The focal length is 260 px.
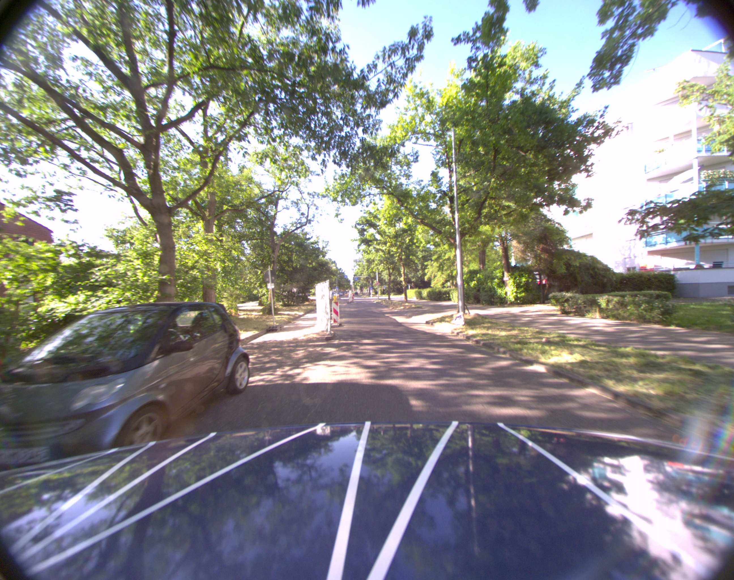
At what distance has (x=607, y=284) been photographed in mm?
16664

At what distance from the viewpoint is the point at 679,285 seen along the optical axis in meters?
17.0

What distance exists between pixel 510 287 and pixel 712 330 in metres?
9.73

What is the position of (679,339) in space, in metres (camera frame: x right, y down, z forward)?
(8.57, 1.28, 7.11)

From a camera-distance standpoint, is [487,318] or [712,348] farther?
[487,318]

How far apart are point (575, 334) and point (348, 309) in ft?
59.1

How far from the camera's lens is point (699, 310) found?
1085 cm

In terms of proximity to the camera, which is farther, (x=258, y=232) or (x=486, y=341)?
(x=258, y=232)

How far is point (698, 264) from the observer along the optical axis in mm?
18206

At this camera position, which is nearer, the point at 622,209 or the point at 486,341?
the point at 486,341

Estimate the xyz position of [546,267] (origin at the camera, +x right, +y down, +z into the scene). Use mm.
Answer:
(11232, -1609, 16308)

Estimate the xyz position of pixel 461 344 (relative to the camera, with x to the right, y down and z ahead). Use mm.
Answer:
(2958, 1645, 8184)

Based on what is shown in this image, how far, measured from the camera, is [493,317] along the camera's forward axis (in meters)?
13.4

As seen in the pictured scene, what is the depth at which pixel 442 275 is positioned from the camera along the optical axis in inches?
1695

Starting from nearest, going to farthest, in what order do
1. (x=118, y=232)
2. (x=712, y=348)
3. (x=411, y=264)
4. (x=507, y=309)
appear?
(x=712, y=348)
(x=507, y=309)
(x=118, y=232)
(x=411, y=264)

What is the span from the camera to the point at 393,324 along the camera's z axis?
13.1 m

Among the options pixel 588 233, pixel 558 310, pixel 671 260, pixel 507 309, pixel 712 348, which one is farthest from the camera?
pixel 588 233

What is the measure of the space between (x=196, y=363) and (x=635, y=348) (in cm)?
948

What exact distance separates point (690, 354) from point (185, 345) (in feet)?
33.1

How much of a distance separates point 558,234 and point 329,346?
14.1m

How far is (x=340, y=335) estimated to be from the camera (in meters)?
10.2

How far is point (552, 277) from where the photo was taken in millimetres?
16971

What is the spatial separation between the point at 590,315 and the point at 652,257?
49.9 ft
